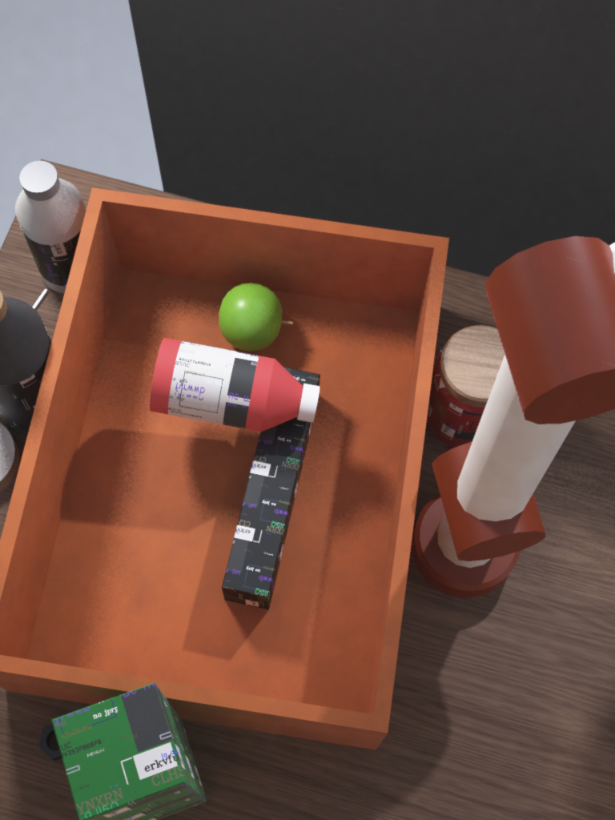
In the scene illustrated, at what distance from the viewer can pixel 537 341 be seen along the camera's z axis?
559mm

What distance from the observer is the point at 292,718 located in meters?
0.814

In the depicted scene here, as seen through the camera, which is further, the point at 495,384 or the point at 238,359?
the point at 238,359

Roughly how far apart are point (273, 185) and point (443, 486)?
78.0 cm

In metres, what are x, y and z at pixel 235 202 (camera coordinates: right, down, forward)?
(-0.100, -0.287, 1.597)

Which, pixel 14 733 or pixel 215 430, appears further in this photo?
pixel 215 430

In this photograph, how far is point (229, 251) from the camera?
100.8 cm

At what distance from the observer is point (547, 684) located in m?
0.939

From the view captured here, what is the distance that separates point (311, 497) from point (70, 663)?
0.241 m

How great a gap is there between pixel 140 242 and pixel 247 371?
0.183 metres

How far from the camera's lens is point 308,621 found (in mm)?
952

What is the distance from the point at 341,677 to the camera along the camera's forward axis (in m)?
0.936

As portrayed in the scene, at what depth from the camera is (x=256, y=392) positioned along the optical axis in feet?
3.001

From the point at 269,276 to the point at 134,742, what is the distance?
1.519 feet

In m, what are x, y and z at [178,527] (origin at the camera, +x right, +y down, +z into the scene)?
(-0.109, 0.099, 0.980)

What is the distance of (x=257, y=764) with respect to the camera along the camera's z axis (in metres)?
0.913

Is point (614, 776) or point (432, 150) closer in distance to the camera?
point (614, 776)
